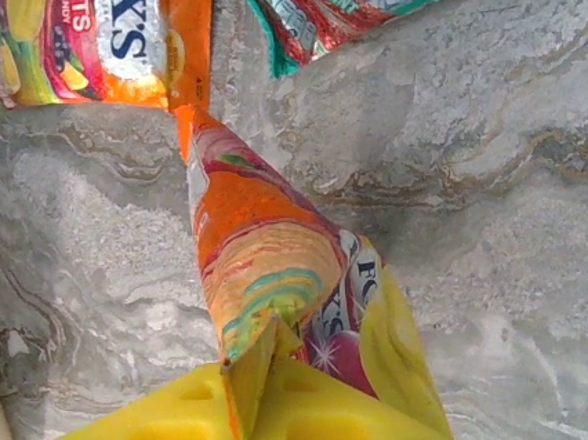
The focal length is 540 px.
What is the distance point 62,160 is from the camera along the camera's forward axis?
0.322 metres

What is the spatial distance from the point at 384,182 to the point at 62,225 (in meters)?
0.205

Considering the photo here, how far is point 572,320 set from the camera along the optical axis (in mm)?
214

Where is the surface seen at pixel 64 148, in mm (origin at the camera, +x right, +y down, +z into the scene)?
(-143, -44, 320)

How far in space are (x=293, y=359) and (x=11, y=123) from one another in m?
0.324

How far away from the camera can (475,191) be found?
223mm

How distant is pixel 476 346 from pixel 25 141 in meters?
0.290

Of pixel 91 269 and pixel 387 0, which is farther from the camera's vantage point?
pixel 91 269

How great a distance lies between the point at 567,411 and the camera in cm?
21.8

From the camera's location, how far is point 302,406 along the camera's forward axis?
0.251 feet

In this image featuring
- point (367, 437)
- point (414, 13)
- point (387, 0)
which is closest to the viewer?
point (367, 437)

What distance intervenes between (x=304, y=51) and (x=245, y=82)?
47 millimetres

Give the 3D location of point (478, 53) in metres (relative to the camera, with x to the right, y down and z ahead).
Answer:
(0.072, -0.066, 0.217)

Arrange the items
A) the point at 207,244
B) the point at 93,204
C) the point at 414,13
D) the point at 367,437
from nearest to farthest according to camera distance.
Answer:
1. the point at 367,437
2. the point at 207,244
3. the point at 414,13
4. the point at 93,204

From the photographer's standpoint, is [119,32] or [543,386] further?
[119,32]

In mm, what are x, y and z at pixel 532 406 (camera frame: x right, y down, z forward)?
(92, 72, 223)

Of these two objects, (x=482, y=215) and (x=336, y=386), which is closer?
(x=336, y=386)

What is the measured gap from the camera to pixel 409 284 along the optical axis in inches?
9.37

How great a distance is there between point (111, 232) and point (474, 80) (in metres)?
0.211

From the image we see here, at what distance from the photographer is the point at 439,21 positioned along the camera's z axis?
0.222 metres

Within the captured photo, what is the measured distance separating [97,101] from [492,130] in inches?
7.91

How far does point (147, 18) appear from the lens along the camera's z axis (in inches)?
9.85

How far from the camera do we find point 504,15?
0.211 metres
